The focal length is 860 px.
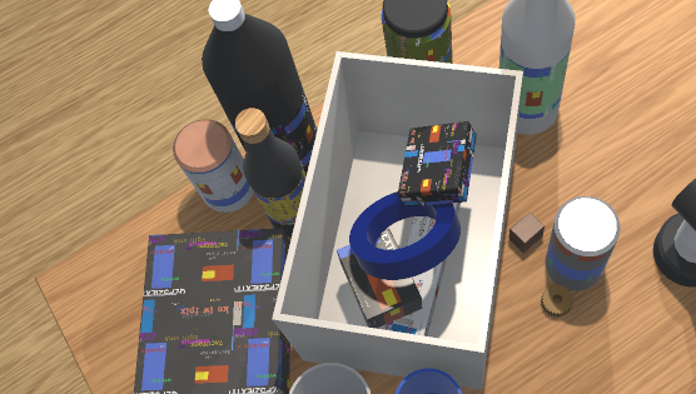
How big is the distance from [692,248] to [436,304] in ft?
0.928

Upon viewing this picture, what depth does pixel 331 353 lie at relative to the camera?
900 millimetres

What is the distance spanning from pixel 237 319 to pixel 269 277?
0.188 feet

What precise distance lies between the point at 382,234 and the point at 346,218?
0.359 ft

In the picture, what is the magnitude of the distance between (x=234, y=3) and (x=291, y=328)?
31.0 centimetres

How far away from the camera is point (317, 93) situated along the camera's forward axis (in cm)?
184.0

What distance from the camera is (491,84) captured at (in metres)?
0.908

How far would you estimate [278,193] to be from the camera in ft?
2.993

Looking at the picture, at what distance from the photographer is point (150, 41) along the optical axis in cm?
195.1

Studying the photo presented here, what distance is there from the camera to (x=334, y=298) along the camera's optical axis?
986 mm

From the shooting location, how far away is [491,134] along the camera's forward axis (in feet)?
3.313

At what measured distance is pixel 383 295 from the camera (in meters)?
0.895

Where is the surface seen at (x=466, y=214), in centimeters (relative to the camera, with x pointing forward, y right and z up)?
(100.7, 14.0, -2.1)

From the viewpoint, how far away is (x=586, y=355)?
92.5 cm

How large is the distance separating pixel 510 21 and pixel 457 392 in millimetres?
378

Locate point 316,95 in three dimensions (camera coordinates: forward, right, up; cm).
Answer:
(183.8, -6.8, 21.7)

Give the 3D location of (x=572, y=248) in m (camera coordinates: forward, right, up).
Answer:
(0.851, 0.225, -0.052)
